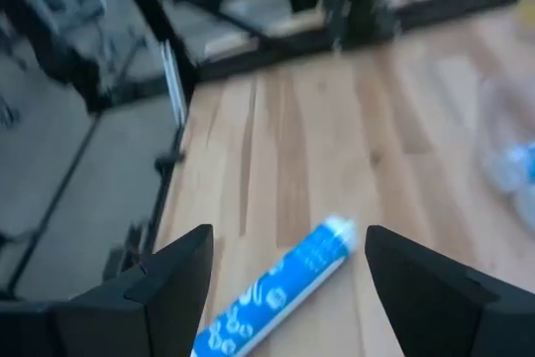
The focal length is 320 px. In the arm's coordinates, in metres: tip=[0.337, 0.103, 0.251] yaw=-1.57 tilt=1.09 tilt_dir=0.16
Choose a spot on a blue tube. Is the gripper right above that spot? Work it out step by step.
Blue tube: pixel (272, 297)
Going straight down, the gripper lands: below the picture
Offset right in the picture: about -0.063 m
Offset up in the picture: about 0.063 m
Picture right, in the arm's axes = (cos(yaw), sin(yaw)) = (cos(-1.57), sin(-1.57)) = (0.001, -1.000)
Picture up, in the arm's axes = (-sin(yaw), cos(yaw)) = (1.000, 0.001)
Move = offset right * picture right + offset up * picture up = -0.063 * (0.001, -1.000) + 0.063 * (1.000, 0.001) = (0.063, 0.063) m
Target = tip + move = (0.337, 0.103) + (0.063, 0.063) = (0.400, 0.166) m
Length of the move = sqrt(0.063^2 + 0.063^2) = 0.089 m
Lined up (within 0.02 m)? 0.089 >= 0.02, so no
